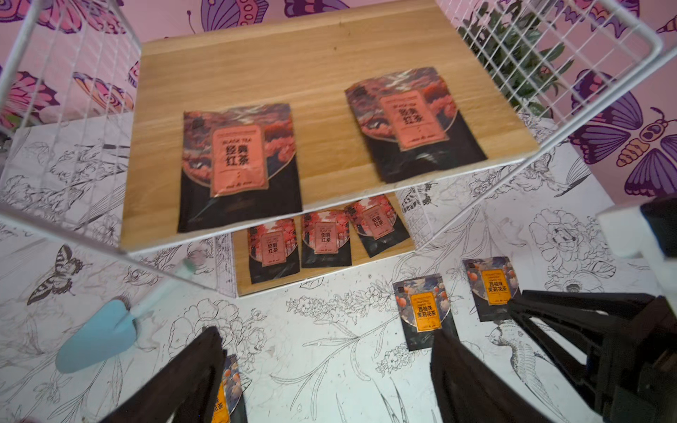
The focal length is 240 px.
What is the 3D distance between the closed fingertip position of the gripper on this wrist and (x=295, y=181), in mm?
95

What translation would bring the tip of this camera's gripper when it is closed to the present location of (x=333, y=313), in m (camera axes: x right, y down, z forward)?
(0.009, 0.100, 0.264)

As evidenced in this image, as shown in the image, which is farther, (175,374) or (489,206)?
(489,206)

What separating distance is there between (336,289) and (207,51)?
1.054 ft

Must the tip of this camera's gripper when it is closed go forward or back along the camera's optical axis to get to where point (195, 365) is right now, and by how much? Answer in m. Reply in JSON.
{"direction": "back", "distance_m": 0.019}

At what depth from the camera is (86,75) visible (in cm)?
44.1

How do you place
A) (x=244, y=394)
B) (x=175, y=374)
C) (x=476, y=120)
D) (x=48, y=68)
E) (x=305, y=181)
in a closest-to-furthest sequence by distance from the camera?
(x=175, y=374) → (x=305, y=181) → (x=476, y=120) → (x=244, y=394) → (x=48, y=68)

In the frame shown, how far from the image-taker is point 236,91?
0.191 metres

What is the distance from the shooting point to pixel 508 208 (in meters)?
0.431

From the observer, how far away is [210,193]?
15.5 centimetres

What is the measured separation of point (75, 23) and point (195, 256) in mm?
411

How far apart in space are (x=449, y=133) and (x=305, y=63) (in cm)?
12.9

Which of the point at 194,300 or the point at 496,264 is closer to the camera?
the point at 194,300

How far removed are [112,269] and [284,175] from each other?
0.394 metres

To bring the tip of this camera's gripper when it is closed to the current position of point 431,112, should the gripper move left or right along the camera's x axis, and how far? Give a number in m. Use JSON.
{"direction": "right", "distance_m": 0.080}

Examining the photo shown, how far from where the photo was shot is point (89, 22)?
0.396m

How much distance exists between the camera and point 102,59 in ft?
1.434

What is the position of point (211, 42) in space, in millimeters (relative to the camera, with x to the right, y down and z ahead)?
(-104, -139, 213)

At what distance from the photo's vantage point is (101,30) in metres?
0.409

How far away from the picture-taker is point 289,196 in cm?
15.5

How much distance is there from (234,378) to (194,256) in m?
0.180

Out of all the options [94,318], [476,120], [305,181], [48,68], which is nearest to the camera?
[305,181]

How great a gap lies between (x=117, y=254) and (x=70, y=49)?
0.507 meters

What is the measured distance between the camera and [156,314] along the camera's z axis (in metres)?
0.353

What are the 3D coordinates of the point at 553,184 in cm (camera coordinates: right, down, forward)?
(43.1, -4.1, 45.2)

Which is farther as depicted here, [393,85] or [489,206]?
[489,206]

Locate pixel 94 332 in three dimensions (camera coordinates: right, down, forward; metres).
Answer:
(-0.329, 0.166, 0.334)
